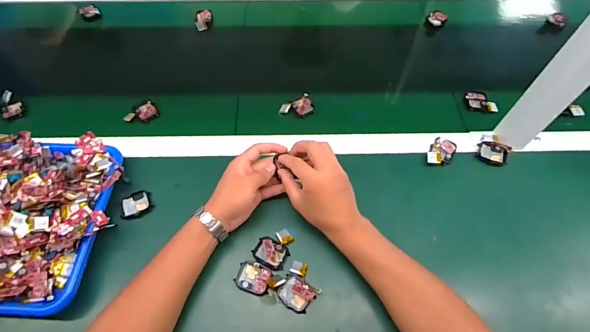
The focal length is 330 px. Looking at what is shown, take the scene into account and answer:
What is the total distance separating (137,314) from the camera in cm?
38.5

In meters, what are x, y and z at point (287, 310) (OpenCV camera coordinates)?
(-0.010, 0.187, 0.432)

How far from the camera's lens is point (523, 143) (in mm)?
526

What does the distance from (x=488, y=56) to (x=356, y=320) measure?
75.7cm

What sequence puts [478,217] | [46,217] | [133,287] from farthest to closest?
[478,217], [46,217], [133,287]

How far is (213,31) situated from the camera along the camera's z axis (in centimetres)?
74.6

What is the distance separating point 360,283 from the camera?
44.5 centimetres

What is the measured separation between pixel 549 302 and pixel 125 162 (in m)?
0.632

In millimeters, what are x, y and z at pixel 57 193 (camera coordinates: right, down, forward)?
(-325, 38, 457)

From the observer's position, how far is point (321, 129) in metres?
0.615

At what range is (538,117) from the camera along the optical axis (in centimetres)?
48.2

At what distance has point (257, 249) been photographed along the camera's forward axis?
46.3 centimetres

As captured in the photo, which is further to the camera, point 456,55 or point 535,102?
point 456,55

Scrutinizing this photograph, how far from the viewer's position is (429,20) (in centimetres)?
71.8

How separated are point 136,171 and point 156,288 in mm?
208

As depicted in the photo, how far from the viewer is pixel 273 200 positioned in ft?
1.683

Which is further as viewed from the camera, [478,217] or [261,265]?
[478,217]

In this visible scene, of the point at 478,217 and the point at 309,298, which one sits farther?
the point at 478,217

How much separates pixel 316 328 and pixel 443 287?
0.534 ft

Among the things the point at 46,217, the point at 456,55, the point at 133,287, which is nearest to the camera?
the point at 133,287

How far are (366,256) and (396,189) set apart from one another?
0.158 m

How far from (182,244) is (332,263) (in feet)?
0.660

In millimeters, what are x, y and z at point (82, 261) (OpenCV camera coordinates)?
(-278, 125, 437)
